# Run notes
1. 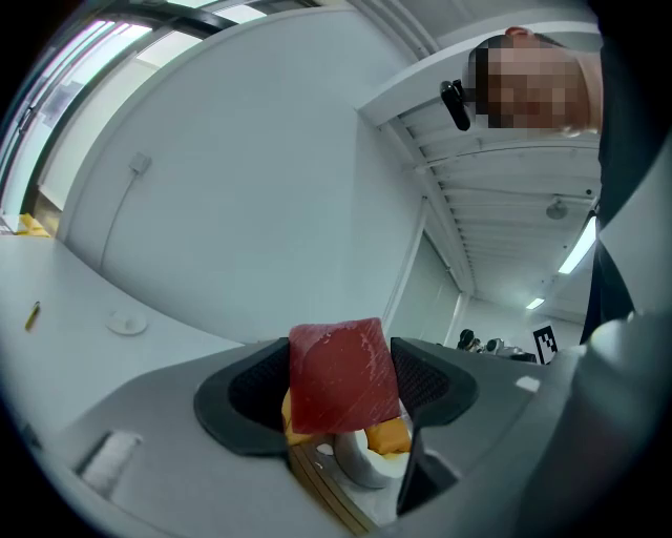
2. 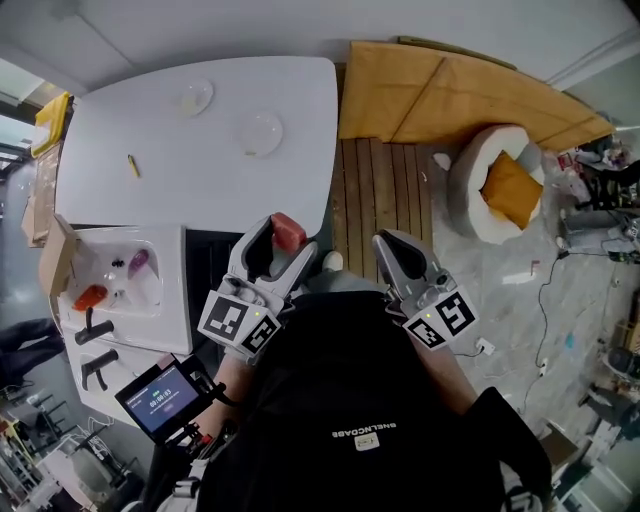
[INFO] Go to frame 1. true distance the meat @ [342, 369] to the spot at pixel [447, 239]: 95.7 inches
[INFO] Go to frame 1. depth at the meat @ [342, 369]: 2.9 inches
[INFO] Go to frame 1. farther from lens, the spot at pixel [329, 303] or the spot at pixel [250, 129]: the spot at pixel [329, 303]
